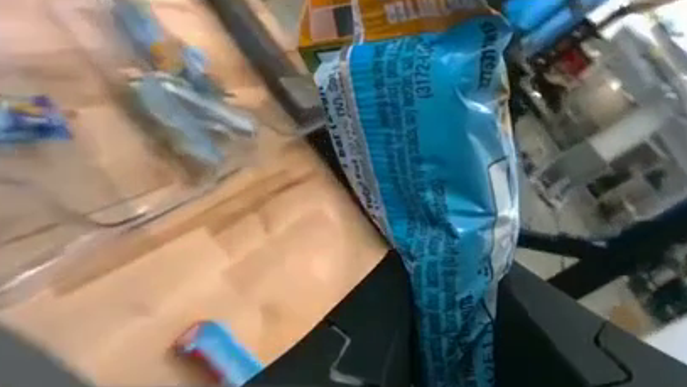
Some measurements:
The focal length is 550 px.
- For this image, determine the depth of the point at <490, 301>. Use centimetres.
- 8.6 centimetres or so.
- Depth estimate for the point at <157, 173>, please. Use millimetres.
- The camera is 490 millimetres from the point at <157, 173>.
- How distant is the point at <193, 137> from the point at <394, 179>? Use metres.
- The distance is about 0.454 metres.
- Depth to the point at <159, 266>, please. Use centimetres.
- Close to 43.1 centimetres.
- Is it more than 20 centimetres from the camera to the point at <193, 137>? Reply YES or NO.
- YES
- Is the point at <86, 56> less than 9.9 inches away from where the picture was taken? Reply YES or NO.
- NO
